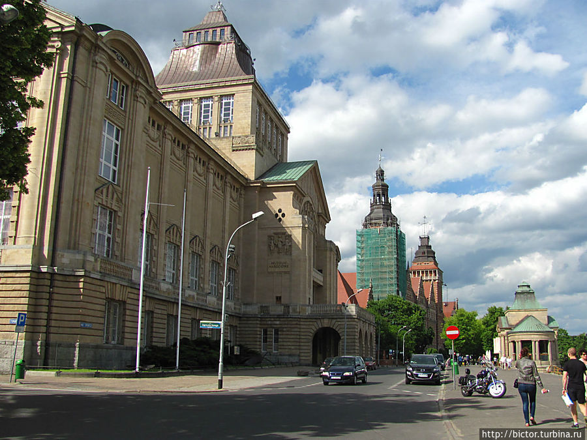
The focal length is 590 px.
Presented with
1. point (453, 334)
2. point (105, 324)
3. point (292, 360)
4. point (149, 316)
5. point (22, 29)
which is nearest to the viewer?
point (22, 29)

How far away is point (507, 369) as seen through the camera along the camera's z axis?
6438 centimetres

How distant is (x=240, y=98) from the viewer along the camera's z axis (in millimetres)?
66125

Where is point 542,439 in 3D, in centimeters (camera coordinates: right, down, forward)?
(473, 417, 1110)

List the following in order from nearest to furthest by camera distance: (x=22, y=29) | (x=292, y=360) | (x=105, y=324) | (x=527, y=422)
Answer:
(x=527, y=422), (x=22, y=29), (x=105, y=324), (x=292, y=360)

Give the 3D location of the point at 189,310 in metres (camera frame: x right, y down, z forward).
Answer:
(-8.30, 7.23, 46.69)

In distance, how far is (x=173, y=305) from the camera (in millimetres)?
43469

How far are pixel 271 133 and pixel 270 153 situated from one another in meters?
3.70

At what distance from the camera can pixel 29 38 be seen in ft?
57.8

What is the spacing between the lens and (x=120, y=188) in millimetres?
36062

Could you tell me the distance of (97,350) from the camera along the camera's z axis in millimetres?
30781

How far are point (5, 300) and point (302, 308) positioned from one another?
3513 centimetres

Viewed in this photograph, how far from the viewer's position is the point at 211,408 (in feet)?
55.2

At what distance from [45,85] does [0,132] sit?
1209cm

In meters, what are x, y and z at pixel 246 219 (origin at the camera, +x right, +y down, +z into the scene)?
(-4.92, -0.07, 61.72)

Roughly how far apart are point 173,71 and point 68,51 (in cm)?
4145

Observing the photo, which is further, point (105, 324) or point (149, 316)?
point (149, 316)

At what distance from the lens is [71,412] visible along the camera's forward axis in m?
14.3

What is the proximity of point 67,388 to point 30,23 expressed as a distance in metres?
12.8

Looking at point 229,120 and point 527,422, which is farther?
point 229,120

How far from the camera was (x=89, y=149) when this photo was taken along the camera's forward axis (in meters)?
32.3

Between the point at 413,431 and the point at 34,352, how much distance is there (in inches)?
844

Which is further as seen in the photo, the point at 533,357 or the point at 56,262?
the point at 533,357
